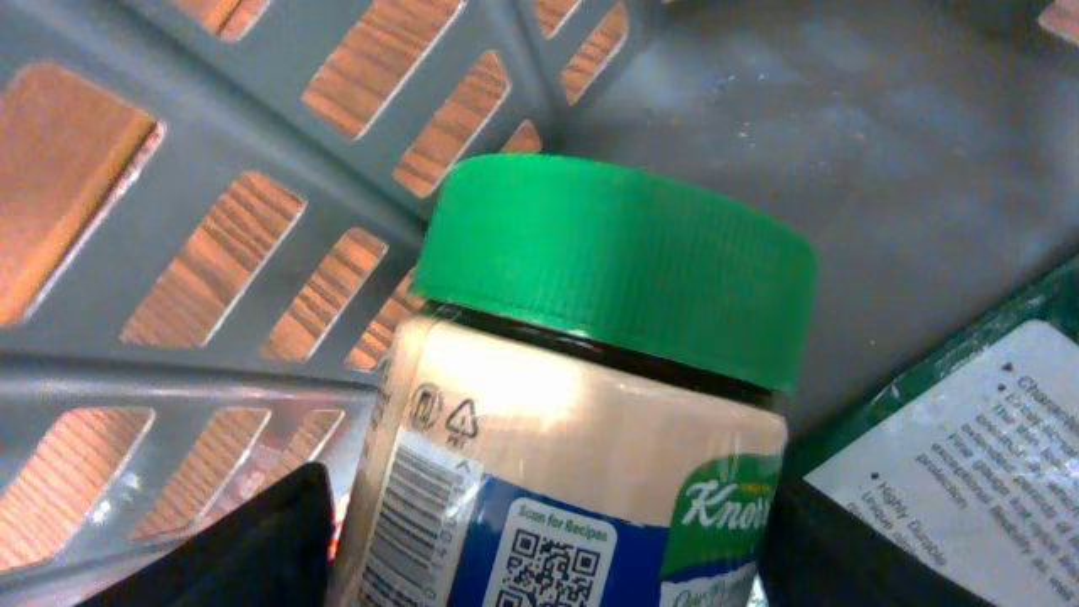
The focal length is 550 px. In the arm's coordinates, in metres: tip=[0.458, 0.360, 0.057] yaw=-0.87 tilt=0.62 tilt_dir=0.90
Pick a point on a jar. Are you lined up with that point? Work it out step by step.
Jar: at (567, 479)
Where the gripper would land, going straight down: (537, 497)
Gap right in the image ≈ 0.009 m
Gap up in the image ≈ 0.009 m
Image right, in the arm's axes = (cos(yaw), sin(yaw)) = (cos(-0.87), sin(-0.87)) = (0.645, -0.764)
Image up, in the arm's axes = (-sin(yaw), cos(yaw)) = (0.764, 0.645)
Move = gap right × image right + gap up × image up = 0.009 × (0.645, -0.764) + 0.009 × (0.764, 0.645) = (0.013, -0.001) m
New position = tip + move = (0.458, 0.360) + (0.013, -0.001) = (0.471, 0.359) m
Distance to move = √(0.013² + (-0.001)²) = 0.013 m
Lined up (within 0.02 m)? 0.013 < 0.02, so yes
